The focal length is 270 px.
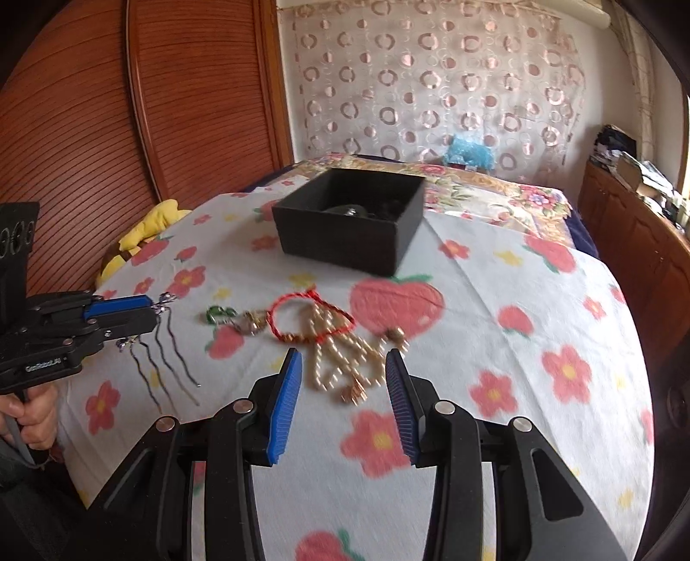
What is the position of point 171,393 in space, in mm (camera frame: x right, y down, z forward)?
(-133, 79, 163)

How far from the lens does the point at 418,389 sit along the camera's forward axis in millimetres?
88

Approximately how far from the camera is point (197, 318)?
0.22m

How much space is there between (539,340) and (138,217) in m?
1.08

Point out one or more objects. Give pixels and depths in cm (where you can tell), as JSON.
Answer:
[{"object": "red cord bracelet", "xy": [302, 319]}, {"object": "pearl necklace", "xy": [341, 358]}, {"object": "black open box", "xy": [349, 220], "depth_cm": 21.6}, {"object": "wooden headboard", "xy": [130, 129]}, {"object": "flowered sheet", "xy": [518, 388], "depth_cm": 14.6}, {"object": "green ring", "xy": [218, 313]}]

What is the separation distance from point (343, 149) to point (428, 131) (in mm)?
739

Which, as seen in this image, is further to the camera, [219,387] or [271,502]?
[219,387]

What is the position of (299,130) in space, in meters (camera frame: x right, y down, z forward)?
(-0.393, -1.424, 2.030)

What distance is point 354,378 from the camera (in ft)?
0.55

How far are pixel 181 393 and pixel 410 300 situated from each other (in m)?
0.20

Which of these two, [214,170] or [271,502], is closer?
[271,502]

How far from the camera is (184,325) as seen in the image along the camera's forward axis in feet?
0.70

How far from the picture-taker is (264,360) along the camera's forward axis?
185 millimetres

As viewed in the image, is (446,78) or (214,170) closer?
(214,170)

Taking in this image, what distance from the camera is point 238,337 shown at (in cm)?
20.2

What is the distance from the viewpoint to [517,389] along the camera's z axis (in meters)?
0.14

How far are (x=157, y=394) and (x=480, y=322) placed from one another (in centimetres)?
26.6

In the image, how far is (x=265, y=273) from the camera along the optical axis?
260 millimetres
